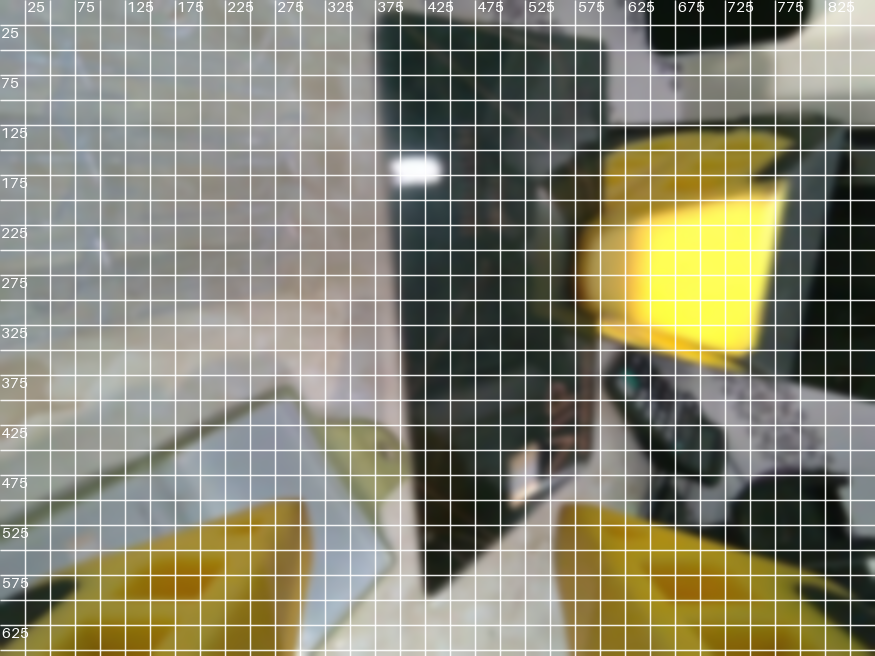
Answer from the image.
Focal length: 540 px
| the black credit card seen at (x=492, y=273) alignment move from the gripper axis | 1.0 cm to the right, 4.2 cm up |
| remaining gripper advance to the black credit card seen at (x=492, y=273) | 1.4 cm |
